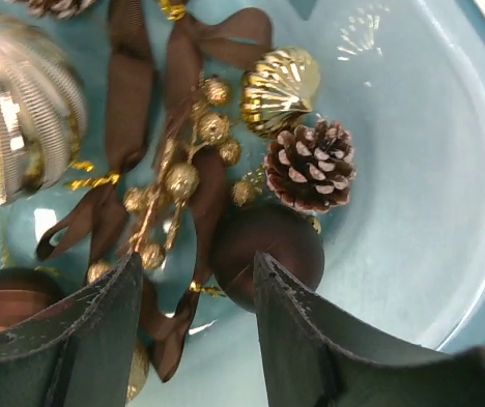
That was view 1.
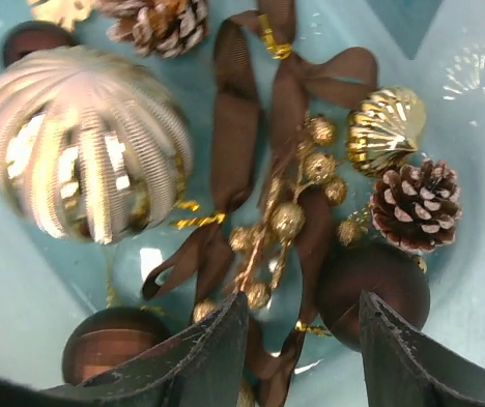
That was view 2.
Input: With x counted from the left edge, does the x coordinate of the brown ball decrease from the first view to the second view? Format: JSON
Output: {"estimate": "no"}
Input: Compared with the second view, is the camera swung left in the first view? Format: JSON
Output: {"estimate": "no"}
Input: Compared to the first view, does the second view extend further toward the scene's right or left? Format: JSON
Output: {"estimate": "left"}
